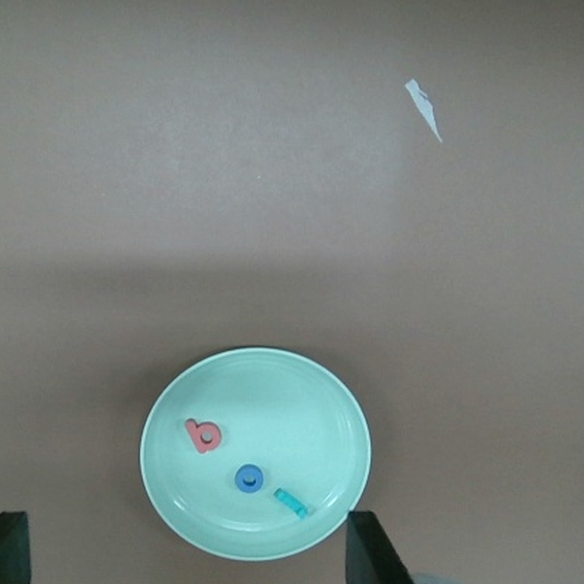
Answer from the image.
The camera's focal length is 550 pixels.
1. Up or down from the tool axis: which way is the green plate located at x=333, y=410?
down
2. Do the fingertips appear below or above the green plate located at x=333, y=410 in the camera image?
below
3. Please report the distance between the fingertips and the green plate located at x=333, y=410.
0.332 m
